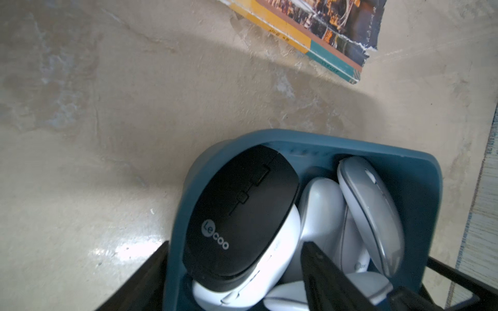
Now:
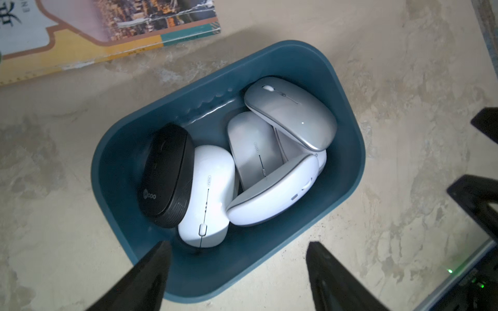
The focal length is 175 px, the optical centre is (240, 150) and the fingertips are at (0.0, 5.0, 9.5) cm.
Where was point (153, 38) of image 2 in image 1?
[304, 38]
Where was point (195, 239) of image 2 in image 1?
[210, 302]
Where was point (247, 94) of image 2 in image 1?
[347, 167]
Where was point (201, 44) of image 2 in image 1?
[329, 78]
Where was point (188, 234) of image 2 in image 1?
[206, 292]
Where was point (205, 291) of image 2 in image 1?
out of view
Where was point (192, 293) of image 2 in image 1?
out of view
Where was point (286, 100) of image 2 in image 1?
[383, 204]
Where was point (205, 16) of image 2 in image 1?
[354, 58]
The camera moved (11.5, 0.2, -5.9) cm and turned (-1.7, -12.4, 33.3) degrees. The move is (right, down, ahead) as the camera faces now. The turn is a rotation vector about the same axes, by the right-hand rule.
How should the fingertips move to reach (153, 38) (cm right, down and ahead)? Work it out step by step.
In image 1: (304, 38)
Lens distortion: small
With the camera's turn undone = (304, 38) rotated by (1.7, 12.4, -33.3) degrees = (267, -6)
Shift in x = 267 - 153 = 114 px
Pixels from centre = 267 - 240 = 27 px
Depth = (focal length * move right - pixels from centre * move ahead) / shift = (175 * 11.5 - 27 * (-5.9)) / 114 = (2012.5 - (-159.3)) / 114 = 2171.8 / 114 = 19.1 cm
Right of the camera ~ -9.4 cm
Down from the camera ~ -11.6 cm
Offset = (right, down, depth) - fingertips = (-9.4, -11.6, 19.1) - (0.0, 5.0, 9.5) = (-9.4, -16.6, 9.6) cm
Would closing now pinch that exact spot? no
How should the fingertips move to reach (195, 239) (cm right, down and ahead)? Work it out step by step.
In image 1: (210, 302)
Lens distortion: small
With the camera's turn undone = (210, 302) rotated by (1.7, 12.4, -33.3) degrees = (334, 280)
Shift in x = 334 - 195 = 139 px
Pixels from centre = 334 - 240 = 94 px
Depth = (focal length * move right - pixels from centre * move ahead) / shift = (175 * 11.5 - 94 * (-5.9)) / 139 = (2012.5 - (-554.6)) / 139 = 2567.1 / 139 = 18.5 cm
Right of the camera ~ -4.8 cm
Down from the camera ~ 8.8 cm
Offset = (right, down, depth) - fingertips = (-4.8, 8.8, 18.5) - (0.0, 5.0, 9.5) = (-4.8, 3.8, 9.0) cm
Would closing now pinch that exact spot? no
